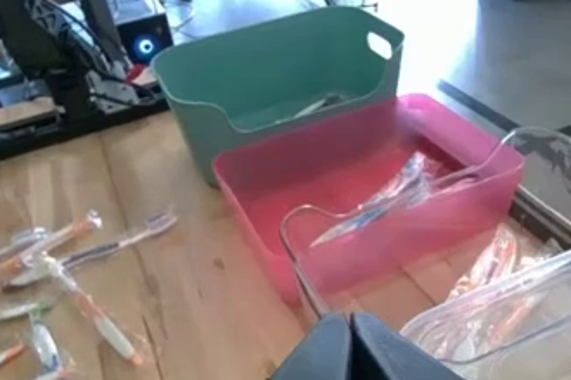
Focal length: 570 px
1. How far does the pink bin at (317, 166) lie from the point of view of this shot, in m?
Around 0.628 m.
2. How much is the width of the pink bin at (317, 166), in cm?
Something like 25.8 cm.
